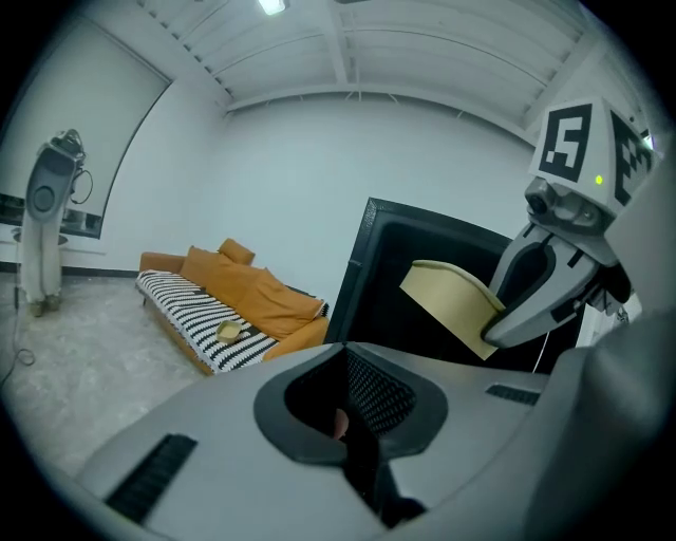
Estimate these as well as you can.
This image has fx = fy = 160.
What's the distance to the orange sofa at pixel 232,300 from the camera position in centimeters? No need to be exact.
106
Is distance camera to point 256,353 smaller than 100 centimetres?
yes
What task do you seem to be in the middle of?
A gripper seems to be handling a tan, box-like item in front of a large black object.
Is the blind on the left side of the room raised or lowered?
Mostly lowered
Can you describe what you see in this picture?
A fisheye view of a white-walled room shows an orange sofa with a black-and-white patterned cover, a gray and white machine standing at the left, and a gripper with black-and-white markers holding a tan item near a large black object.
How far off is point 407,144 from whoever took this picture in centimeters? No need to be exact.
111
